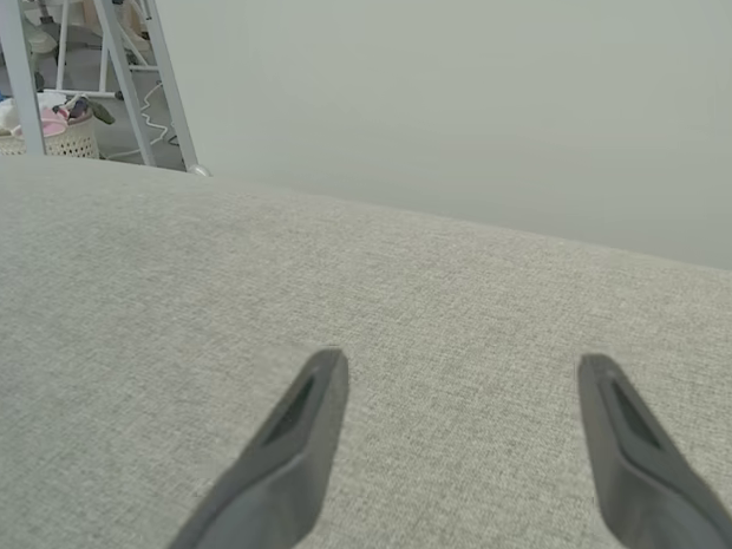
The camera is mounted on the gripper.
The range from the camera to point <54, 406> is 8.4 in.
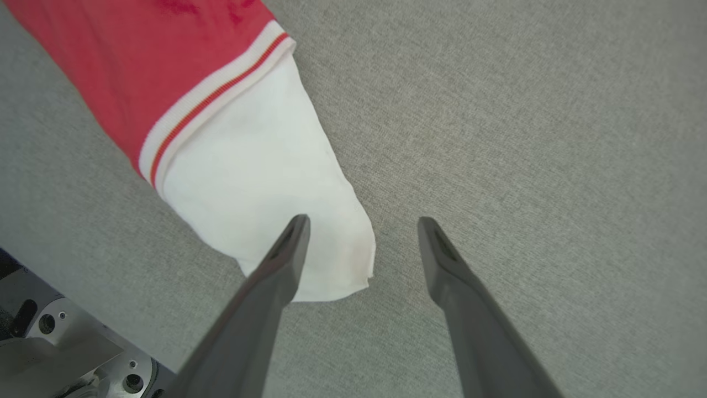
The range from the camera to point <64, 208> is 6.0 in.
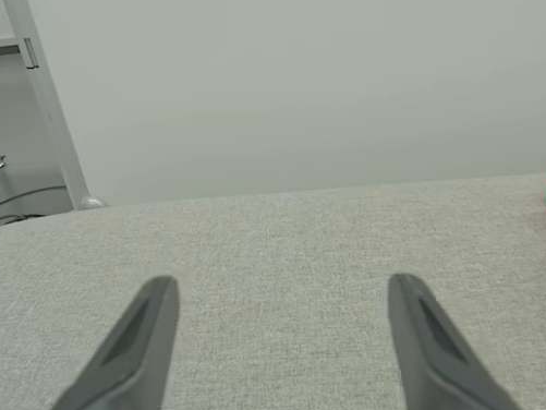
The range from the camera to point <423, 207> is 15.3 in.
